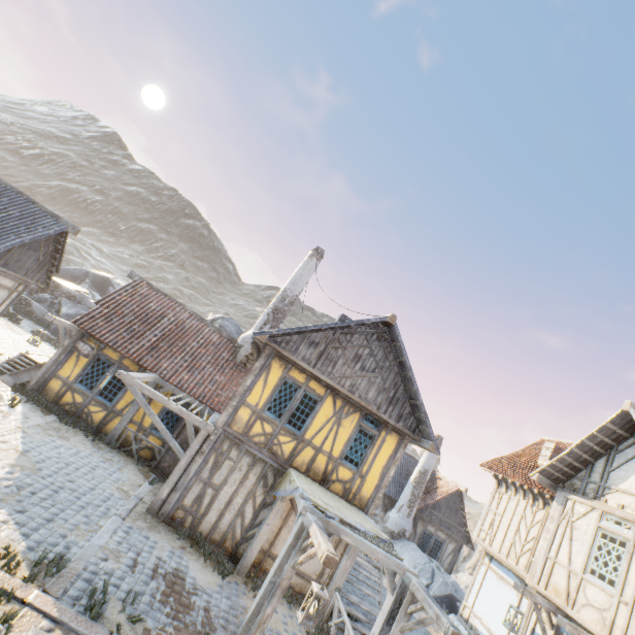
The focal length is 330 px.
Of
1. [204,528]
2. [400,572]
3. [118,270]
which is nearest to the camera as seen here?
[400,572]

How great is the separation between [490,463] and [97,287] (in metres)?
37.2

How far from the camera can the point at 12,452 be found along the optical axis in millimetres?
8556

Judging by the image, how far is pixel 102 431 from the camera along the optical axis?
40.6 feet

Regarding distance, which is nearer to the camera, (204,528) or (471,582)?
(204,528)

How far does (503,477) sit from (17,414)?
18.5 meters

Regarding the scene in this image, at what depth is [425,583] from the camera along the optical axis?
1717 cm

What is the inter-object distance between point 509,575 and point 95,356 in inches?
714

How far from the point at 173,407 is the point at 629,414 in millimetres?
13818

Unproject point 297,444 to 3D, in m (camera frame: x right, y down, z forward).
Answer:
(-0.64, 4.12, 10.67)

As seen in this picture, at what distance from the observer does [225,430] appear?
406 inches

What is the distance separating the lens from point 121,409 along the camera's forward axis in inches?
496

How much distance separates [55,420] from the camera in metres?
11.5

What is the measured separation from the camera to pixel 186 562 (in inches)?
337

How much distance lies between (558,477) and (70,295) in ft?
102

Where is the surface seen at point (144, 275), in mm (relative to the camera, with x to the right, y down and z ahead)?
(-38664, -9239, 74009)

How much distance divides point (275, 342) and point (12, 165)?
104 meters

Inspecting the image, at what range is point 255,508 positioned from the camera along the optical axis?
1015cm

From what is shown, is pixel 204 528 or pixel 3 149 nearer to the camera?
pixel 204 528

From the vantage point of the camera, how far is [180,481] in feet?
32.4

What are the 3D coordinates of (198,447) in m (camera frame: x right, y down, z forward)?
(-3.64, 4.00, 10.13)

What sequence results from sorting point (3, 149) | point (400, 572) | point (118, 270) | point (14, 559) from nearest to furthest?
point (14, 559)
point (400, 572)
point (118, 270)
point (3, 149)

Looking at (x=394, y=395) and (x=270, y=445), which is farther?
(x=394, y=395)
